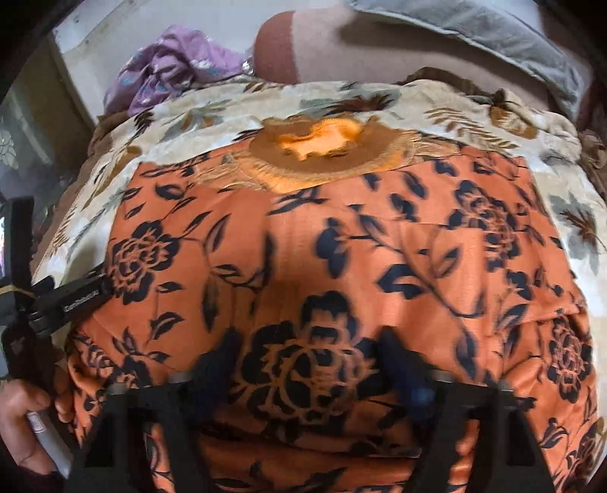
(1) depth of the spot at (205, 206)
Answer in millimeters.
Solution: Its depth is about 143 mm.
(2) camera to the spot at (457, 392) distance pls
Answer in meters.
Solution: About 0.054 m from the camera.
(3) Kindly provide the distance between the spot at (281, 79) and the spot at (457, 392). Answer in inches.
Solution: About 18.9 in, straight-line.
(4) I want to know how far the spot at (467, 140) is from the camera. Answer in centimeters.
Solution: Approximately 17.8 cm.
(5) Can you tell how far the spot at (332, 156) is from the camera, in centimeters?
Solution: It's roughly 16.5 cm from the lens.
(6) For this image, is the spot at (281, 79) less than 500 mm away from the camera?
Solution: Yes.
